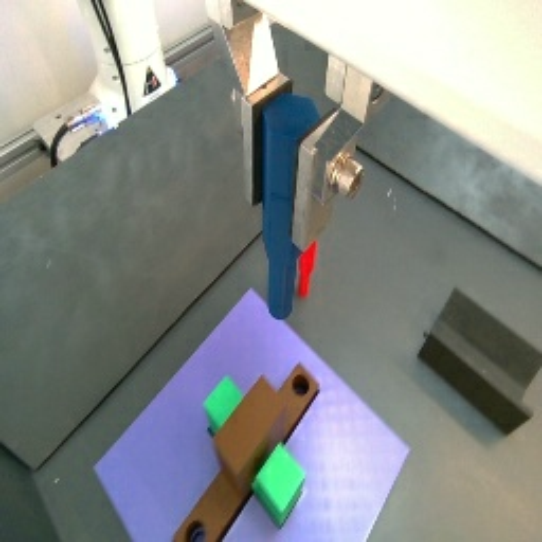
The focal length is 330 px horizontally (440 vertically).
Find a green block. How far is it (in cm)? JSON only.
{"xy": [280, 483], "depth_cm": 27.6}
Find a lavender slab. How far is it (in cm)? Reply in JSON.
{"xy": [164, 462], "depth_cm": 33.6}
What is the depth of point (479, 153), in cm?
54.3
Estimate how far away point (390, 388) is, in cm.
42.7
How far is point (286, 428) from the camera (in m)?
0.342
